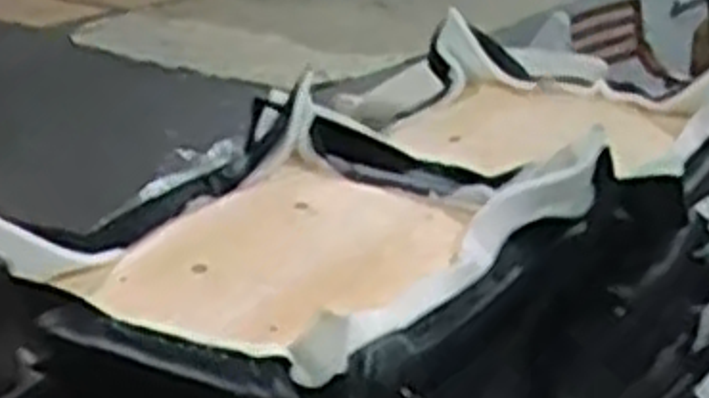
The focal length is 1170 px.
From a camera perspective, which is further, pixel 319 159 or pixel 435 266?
pixel 319 159

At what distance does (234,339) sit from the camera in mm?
1060

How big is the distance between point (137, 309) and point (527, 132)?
74.3 centimetres

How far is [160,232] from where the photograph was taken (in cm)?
118.2

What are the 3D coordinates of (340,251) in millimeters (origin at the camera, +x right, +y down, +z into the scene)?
(-15, 55, 1215)

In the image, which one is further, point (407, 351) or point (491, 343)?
point (491, 343)

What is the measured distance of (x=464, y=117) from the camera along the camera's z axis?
67.74 inches

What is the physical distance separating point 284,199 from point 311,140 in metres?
0.144

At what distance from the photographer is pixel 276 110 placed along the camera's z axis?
4.771 feet

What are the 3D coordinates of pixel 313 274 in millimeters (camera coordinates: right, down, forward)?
(-41, 75, 1159)

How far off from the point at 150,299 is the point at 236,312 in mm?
90

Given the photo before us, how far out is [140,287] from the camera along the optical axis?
114.8cm

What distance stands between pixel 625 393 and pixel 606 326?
0.650 feet

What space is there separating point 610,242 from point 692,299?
0.400 m

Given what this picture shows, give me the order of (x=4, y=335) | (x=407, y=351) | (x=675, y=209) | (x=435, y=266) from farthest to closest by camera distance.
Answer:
(x=675, y=209) → (x=435, y=266) → (x=407, y=351) → (x=4, y=335)

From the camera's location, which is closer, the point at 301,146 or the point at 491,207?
the point at 491,207

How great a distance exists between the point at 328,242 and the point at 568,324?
29.5 centimetres

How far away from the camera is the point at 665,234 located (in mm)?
1336

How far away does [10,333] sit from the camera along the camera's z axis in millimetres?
222

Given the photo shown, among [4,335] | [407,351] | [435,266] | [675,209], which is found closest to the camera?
[4,335]

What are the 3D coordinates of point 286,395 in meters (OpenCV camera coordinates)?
(-0.055, 0.160, 0.950)

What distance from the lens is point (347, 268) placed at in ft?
3.884

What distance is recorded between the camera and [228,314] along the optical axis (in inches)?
43.83
